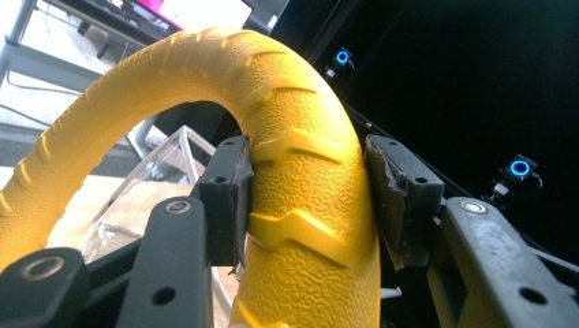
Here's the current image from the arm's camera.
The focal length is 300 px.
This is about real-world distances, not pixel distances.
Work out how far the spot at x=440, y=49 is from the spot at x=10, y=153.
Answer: 199.8 cm
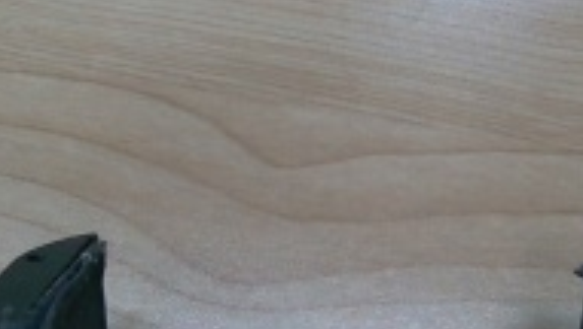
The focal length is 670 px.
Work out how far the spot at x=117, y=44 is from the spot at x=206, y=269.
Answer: 5.8 cm
